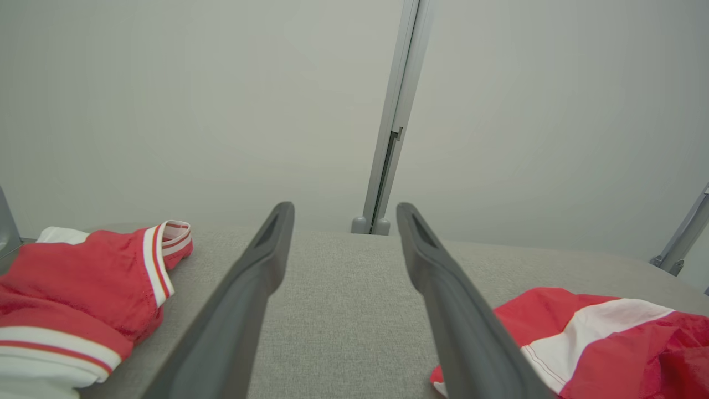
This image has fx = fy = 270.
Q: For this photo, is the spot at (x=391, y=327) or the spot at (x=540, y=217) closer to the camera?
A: the spot at (x=391, y=327)
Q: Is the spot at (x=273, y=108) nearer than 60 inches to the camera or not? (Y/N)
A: Y
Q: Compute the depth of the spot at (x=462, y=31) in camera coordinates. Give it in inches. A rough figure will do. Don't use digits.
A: twenty-three inches
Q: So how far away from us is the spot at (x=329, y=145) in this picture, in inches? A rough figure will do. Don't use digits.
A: twenty-seven inches
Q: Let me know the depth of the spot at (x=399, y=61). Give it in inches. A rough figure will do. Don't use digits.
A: twenty-four inches
